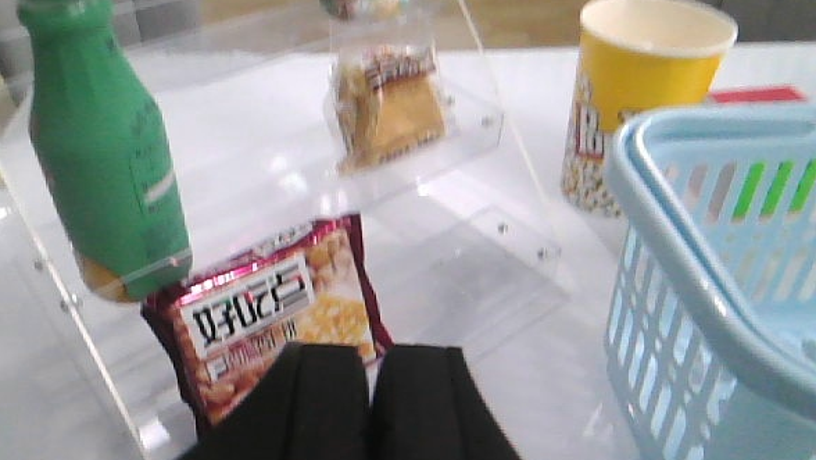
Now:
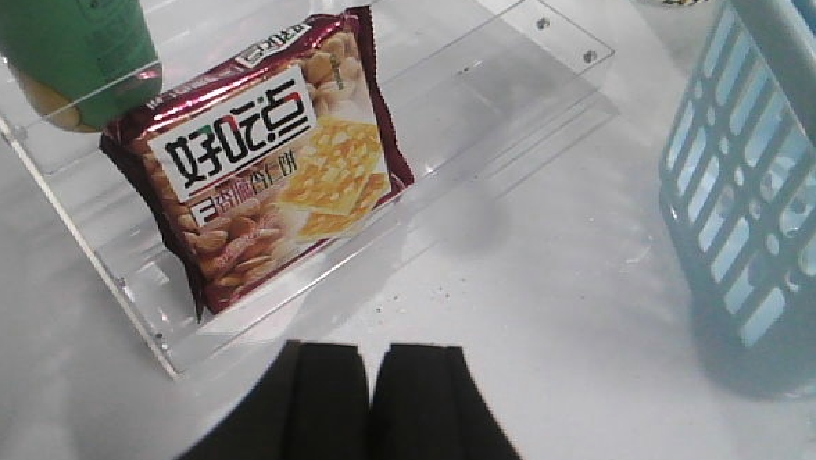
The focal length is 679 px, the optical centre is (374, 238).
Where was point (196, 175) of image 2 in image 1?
[214, 338]
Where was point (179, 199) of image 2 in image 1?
[198, 357]
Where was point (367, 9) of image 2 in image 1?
[357, 214]
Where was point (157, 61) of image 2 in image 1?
[189, 250]
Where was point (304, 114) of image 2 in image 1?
[305, 292]
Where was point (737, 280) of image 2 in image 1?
[669, 434]
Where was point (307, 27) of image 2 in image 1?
[310, 227]
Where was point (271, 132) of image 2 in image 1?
[277, 305]
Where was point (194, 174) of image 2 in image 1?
[213, 336]
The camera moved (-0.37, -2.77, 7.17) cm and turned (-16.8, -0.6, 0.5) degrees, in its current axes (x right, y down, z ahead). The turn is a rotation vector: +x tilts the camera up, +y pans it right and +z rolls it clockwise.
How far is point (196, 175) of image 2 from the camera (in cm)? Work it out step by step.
In image 1: (214, 338)
Lens distortion: small
Without the rotation = (214, 338) rotated by (16.8, 0.6, -0.5) degrees = (222, 139)
Shift in y = 139 - 175 = -36 px
Pixels from centre = 139 - 238 = -99 px
Depth = (focal length * move down - pixels from centre * move ahead) / shift = (679 * (-2.77) - (-99) * 7.17) / (-36) = (-1880.83 - (-709.83)) / (-36) = -1171 / (-36) = 32.5 cm
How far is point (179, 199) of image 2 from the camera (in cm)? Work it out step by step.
In image 1: (198, 357)
Lens distortion: small
Without the rotation = (198, 357) rotated by (16.8, 0.6, -0.5) degrees = (207, 158)
Shift in y = 158 - 199 = -41 px
Pixels from centre = 158 - 238 = -80 px
Depth = (focal length * move down - pixels from centre * move ahead) / shift = (679 * (-2.77) - (-80) * 7.17) / (-41) = (-1880.83 - (-573.6)) / (-41) = -1307.23 / (-41) = 31.9 cm
